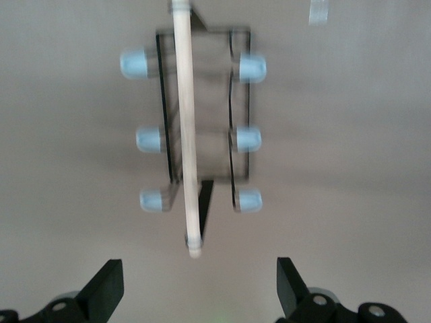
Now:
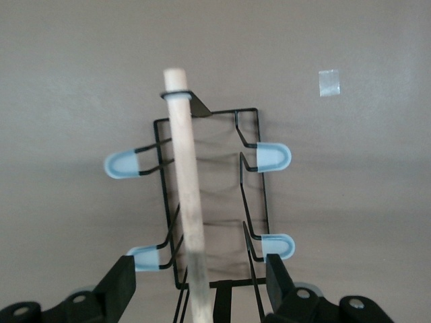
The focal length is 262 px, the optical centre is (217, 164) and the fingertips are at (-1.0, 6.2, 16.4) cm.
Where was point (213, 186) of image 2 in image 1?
[205, 98]
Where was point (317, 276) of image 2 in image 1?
[283, 180]
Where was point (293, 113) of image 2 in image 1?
[282, 37]
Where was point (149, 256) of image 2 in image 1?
[153, 136]
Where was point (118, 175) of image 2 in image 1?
[130, 76]
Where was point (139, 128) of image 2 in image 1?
[143, 40]
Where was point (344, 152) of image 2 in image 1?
[321, 77]
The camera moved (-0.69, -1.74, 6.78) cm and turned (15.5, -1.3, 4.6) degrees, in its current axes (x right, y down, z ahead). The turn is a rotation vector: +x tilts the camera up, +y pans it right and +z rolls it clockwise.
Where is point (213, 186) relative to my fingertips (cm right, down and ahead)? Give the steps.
Match in image 1: (205, 98)
Lens distortion: small
With the camera's turn undone = (205, 98) rotated by (-15.5, 1.3, -4.6) degrees = (209, 171)
Parallax in y = 171 - 186 = -15 px
Pixels from centre = 171 - 164 = 7 px
Depth = (focal length × move down - pixels from centre × move ahead) / parallax = (262 × (-1.74) - 7 × 6.78) / (-15) = (-455.88 - 47.46) / (-15) = -503.34 / (-15) = 33.6 cm
Right of the camera = (x - centre x) × depth / focal length = (213 - 217) × 33.6 / 262 = -0.5 cm
Down from the camera = (y - centre y) × depth / focal length = (186 - 164) × 33.6 / 262 = 2.8 cm
Offset = (right, down, depth) - fingertips = (-0.5, 2.8, 33.6) - (-1.0, 6.2, 16.4) = (0.5, -3.4, 17.2) cm
Is that point where the fingertips would close? no
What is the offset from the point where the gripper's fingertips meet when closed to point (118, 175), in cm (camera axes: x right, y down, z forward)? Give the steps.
Match in image 1: (130, 76)
Lens distortion: small
With the camera's turn undone = (130, 76) rotated by (-15.5, 1.3, -4.6) degrees = (137, 157)
Parallax in x = 137 - 118 = 19 px
Pixels from centre = 137 - 217 = -80 px
Depth = (focal length × move right - pixels from centre × move ahead) / parallax = (262 × (-0.69) - (-80) × 6.78) / 19 = (-180.78 - (-542.4)) / 19 = 361.62 / 19 = 19.0 cm
Right of the camera = (x - centre x) × depth / focal length = (118 - 217) × 19.0 / 262 = -7.2 cm
Down from the camera = (y - centre y) × depth / focal length = (175 - 164) × 19.0 / 262 = 0.8 cm
Offset = (right, down, depth) - fingertips = (-7.2, 0.8, 19.0) - (-1.0, 6.2, 16.4) = (-6.2, -5.4, 2.6) cm
Is that point where the fingertips would close? no
